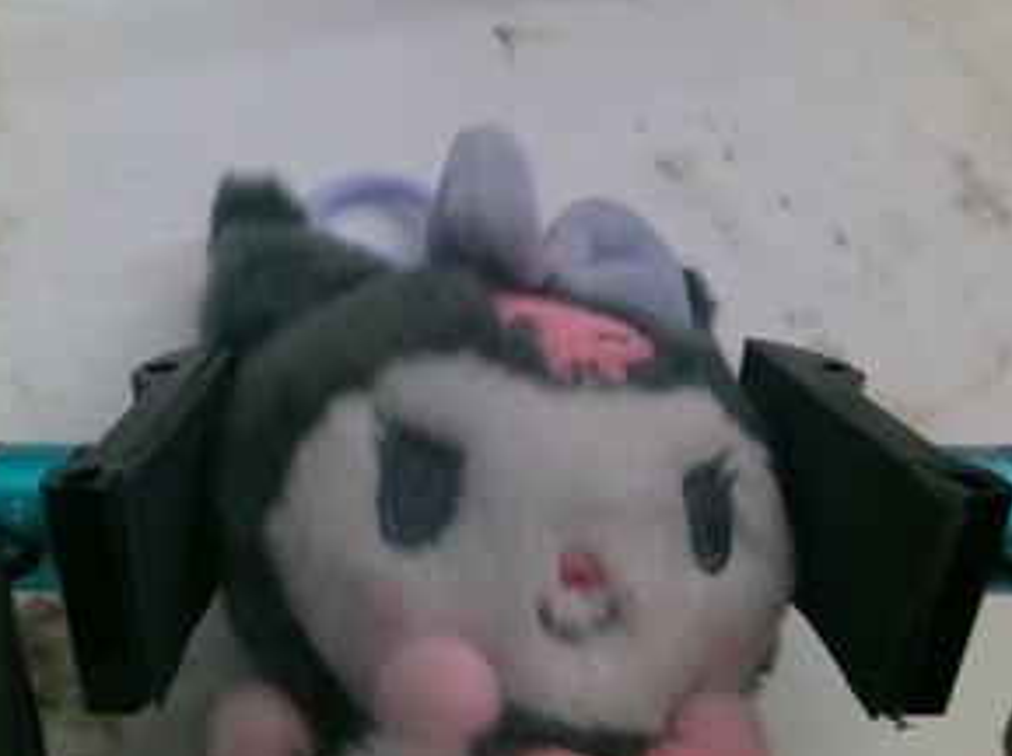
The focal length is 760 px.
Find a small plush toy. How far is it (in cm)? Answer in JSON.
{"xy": [506, 551], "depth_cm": 7.1}
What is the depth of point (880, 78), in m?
0.192
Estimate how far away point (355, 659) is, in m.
0.070
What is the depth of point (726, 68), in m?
0.185
